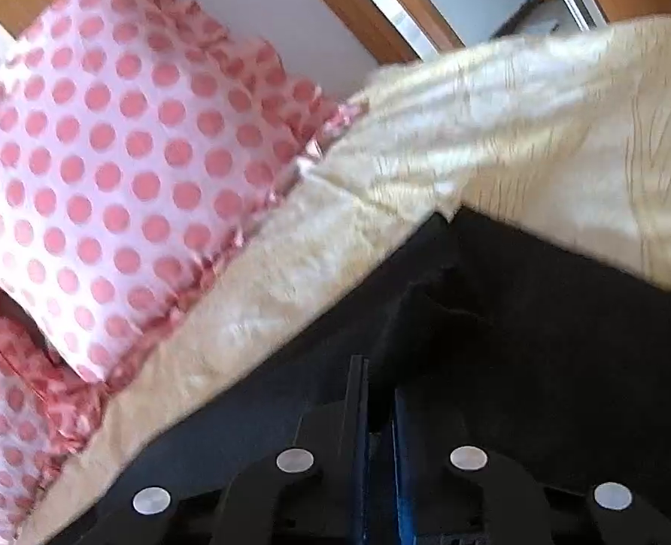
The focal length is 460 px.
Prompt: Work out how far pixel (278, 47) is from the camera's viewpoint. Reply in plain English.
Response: Close to 580 mm.

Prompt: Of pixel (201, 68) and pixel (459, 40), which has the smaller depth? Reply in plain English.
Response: Pixel (201, 68) is in front.

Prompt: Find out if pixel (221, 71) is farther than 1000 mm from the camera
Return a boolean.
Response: False

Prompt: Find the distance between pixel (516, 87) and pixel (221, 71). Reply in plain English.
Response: That's roughly 312 mm.

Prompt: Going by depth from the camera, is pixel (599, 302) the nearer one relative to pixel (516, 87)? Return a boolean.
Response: True

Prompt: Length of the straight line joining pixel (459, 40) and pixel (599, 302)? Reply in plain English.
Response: 2235 mm

